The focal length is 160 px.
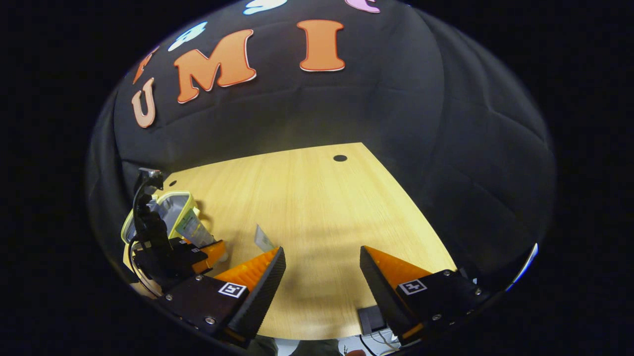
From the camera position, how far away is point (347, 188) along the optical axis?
43.8 cm

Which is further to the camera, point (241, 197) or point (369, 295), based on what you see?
point (241, 197)

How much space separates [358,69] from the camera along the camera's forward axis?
429 mm

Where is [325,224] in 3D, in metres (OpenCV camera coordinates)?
(0.018, 0.107, 0.345)

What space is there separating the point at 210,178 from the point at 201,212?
21.7 centimetres

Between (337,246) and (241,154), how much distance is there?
0.594 meters

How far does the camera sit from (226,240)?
31.8cm

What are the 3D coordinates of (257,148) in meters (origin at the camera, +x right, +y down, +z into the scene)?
(-0.257, -0.167, 0.639)

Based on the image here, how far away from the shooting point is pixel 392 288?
71 millimetres

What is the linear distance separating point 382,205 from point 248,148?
0.578 meters

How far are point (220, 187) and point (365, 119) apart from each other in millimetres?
645

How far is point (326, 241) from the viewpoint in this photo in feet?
1.006

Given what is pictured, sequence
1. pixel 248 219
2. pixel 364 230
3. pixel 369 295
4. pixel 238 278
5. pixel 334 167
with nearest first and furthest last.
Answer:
1. pixel 238 278
2. pixel 369 295
3. pixel 364 230
4. pixel 248 219
5. pixel 334 167

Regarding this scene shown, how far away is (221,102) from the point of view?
45.1 cm

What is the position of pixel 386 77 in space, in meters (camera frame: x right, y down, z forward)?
(0.271, -0.467, 0.451)

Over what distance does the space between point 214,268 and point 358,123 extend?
2.405 ft

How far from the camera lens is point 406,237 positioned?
11.24 inches

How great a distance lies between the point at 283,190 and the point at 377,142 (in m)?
0.500

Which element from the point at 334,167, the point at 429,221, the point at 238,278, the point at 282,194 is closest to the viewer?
the point at 238,278

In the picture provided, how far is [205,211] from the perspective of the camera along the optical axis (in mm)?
404

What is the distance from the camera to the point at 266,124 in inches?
22.20

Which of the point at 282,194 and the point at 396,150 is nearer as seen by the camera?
the point at 282,194
